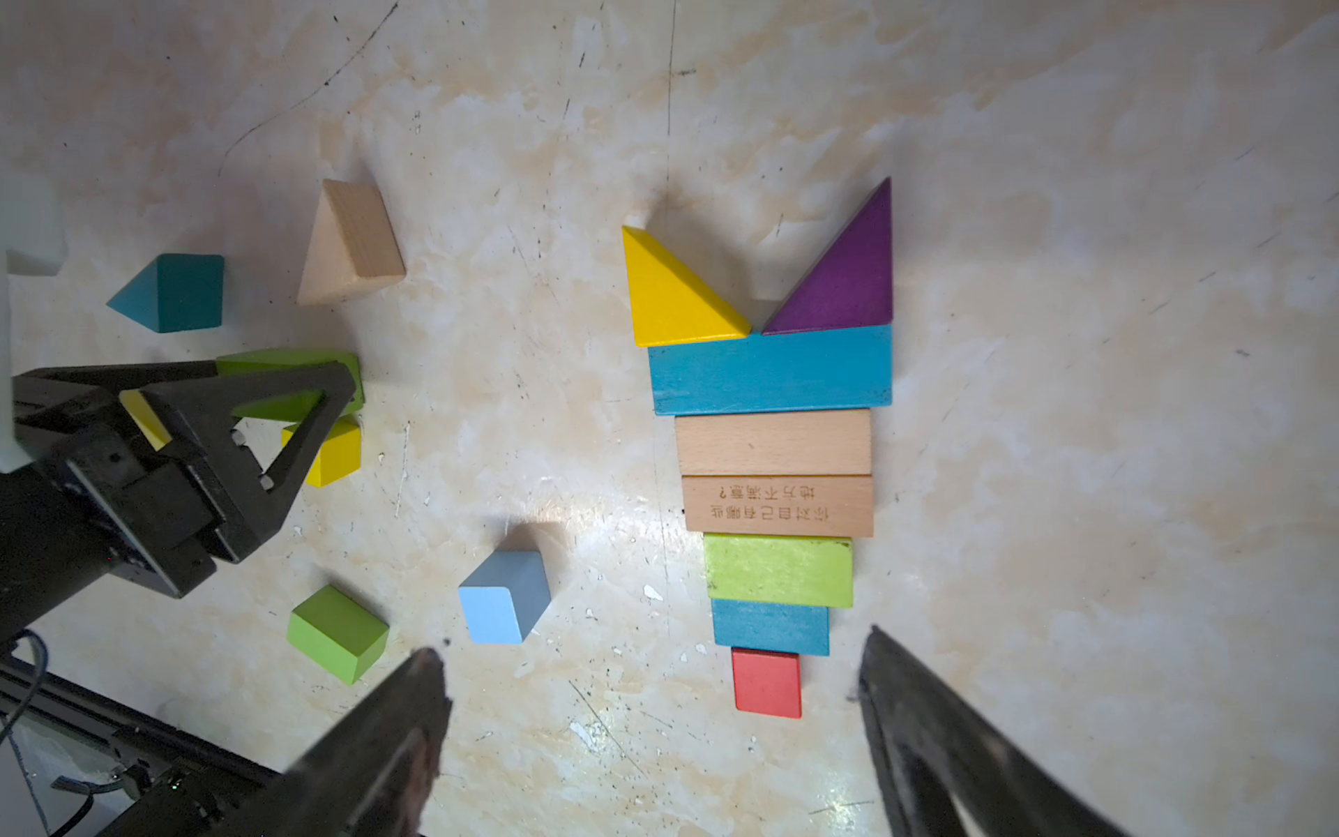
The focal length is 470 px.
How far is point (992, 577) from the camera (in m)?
0.190
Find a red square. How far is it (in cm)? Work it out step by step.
Pixel: (767, 681)
Endpoints: (733, 680), (801, 687)
Size in the image = sqrt((801 - 733)**2 + (687 - 680)**2) = 68 px
Real size ~ 3.0 cm
Distance from the camera = focal length * real size / size in the image = 470 * 3.0 / 68 = 20.7 cm
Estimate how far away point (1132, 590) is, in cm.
17.8
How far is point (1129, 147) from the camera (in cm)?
14.9
